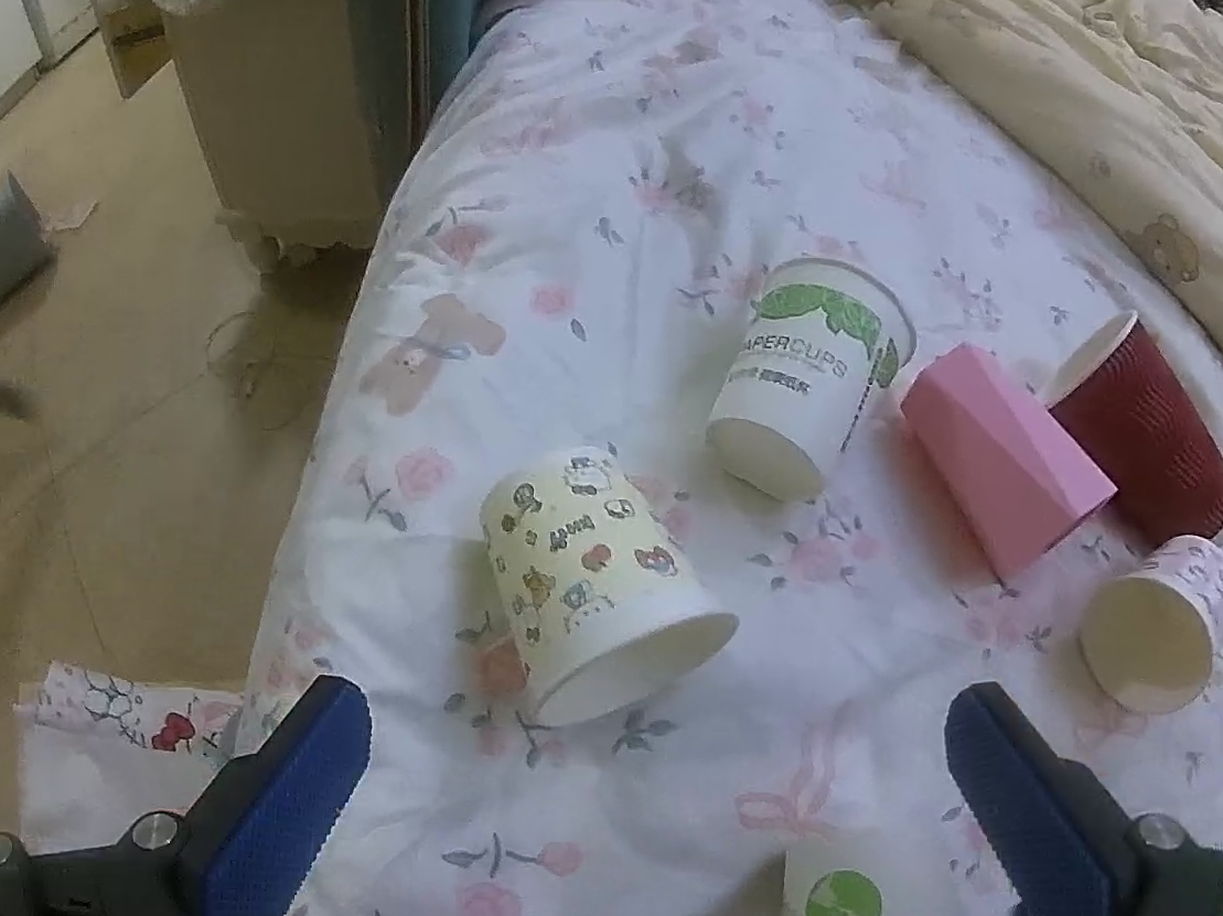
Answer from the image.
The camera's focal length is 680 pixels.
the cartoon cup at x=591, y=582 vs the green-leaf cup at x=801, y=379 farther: the green-leaf cup
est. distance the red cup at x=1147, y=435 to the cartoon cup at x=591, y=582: 0.278 m
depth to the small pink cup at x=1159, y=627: 0.226 m
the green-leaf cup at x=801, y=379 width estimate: 0.053 m
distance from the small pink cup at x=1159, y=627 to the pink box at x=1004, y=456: 0.104 m
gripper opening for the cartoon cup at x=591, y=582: 0.056 m
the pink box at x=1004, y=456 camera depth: 0.252 m
